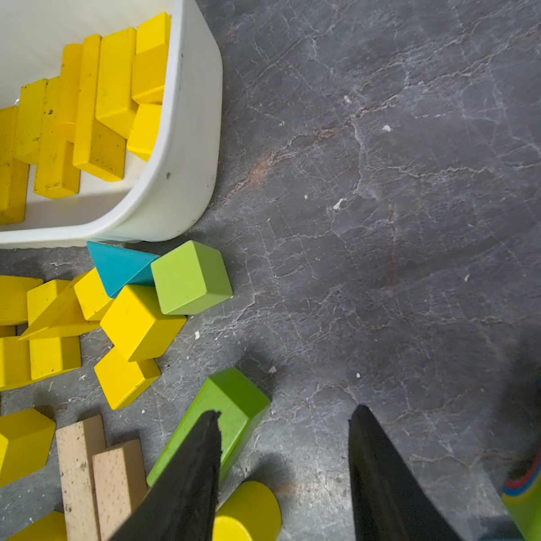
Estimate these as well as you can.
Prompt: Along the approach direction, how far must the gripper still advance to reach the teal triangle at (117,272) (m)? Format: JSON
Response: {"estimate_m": 0.095}

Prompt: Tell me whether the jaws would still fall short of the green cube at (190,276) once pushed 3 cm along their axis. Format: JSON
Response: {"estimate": true}

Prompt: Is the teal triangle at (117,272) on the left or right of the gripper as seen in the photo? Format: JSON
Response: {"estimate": "left"}

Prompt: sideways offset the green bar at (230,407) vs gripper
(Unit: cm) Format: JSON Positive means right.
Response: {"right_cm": -2.5}

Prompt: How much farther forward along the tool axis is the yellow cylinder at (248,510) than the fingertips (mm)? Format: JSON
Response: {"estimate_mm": 17}

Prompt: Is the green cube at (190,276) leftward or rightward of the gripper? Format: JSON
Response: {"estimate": "left"}

